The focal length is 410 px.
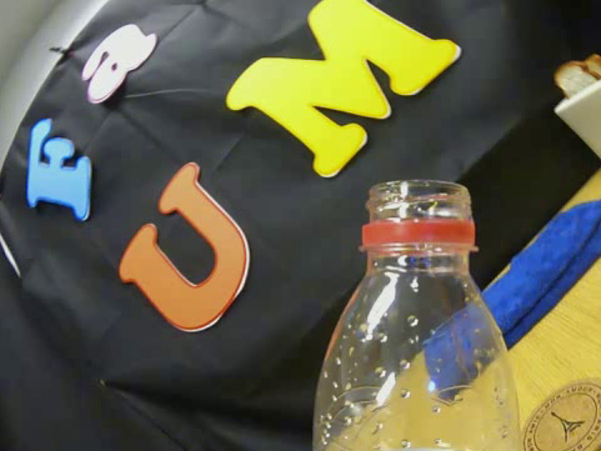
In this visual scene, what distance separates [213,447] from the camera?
0.707m

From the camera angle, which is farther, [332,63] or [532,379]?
[332,63]

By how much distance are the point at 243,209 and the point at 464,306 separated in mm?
628

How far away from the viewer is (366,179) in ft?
2.087

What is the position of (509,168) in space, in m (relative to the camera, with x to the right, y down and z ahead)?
(0.324, -0.120, 0.580)

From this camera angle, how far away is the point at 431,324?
0.281ft

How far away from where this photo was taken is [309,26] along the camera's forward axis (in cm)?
65.5

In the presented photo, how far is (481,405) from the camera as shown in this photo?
3.05 inches

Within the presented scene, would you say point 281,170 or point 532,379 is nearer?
point 532,379

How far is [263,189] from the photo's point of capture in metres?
0.687

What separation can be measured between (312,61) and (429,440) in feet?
2.278

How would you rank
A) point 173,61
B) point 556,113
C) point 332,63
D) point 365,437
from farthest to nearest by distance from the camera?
point 173,61, point 332,63, point 556,113, point 365,437

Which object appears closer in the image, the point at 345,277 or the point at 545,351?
the point at 545,351

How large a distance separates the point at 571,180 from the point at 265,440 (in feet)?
2.672

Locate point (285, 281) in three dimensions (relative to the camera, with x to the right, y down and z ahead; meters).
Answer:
(-0.026, 0.106, 0.671)

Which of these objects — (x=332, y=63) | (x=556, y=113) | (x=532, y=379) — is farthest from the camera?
(x=332, y=63)

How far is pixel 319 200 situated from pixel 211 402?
1.603 ft

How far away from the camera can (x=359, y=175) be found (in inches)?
25.12

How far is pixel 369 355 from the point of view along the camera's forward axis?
87 millimetres

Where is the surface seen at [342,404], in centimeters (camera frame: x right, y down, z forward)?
(0.9, 4.8, 8.6)

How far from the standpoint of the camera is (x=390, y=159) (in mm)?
627

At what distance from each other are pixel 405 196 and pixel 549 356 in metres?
0.340

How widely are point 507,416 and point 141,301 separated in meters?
0.783
